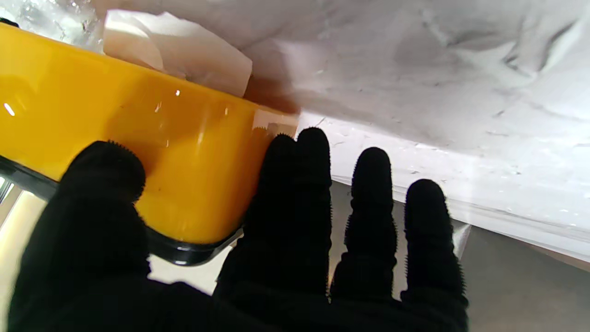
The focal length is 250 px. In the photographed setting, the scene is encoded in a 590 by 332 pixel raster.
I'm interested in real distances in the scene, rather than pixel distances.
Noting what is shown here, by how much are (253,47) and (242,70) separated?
0.013m

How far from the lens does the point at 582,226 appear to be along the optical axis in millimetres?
190

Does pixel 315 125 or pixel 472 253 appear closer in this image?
pixel 315 125

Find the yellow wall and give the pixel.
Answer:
(138, 151)

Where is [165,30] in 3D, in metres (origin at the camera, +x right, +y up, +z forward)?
(-0.055, 0.060, 0.108)

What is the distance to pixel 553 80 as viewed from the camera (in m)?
0.075

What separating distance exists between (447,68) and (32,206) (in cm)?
101.1

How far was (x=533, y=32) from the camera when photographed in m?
0.064

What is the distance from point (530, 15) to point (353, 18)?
46mm

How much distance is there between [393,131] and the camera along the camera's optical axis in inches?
6.18

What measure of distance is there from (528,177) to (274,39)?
16.1 centimetres

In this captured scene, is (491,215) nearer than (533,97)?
No

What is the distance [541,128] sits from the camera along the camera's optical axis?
99 mm

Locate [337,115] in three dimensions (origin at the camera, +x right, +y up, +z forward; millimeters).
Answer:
(30, 36, 166)

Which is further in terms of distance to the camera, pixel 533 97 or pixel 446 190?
pixel 446 190

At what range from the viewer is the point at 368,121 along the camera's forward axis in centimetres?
15.7

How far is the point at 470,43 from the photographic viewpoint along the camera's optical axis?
75 millimetres

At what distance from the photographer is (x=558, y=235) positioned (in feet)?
0.793
